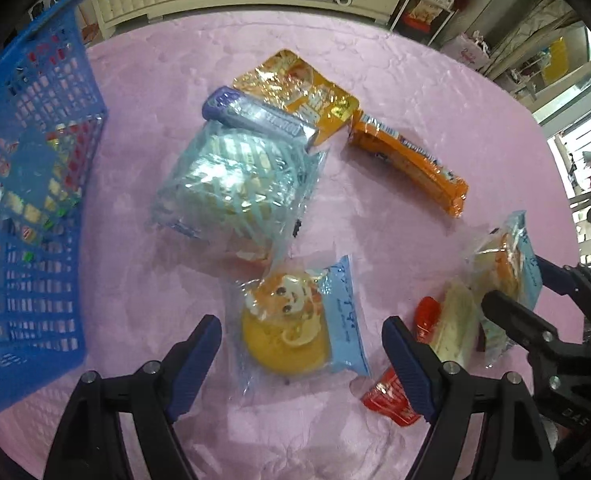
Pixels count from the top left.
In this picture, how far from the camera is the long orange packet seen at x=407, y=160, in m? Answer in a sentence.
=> In this image, the depth of the long orange packet seen at x=407, y=160 is roughly 0.153 m.
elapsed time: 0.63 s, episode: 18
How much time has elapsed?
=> The elapsed time is 0.63 s.
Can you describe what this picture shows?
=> Black gripper jaws reach over a round table with a pink cover, where several wrapped snacks lie beside a blue basket.
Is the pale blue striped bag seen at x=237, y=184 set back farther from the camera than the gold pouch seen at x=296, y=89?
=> Nope
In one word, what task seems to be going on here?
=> Sorting
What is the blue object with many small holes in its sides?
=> It is a plastic basket.
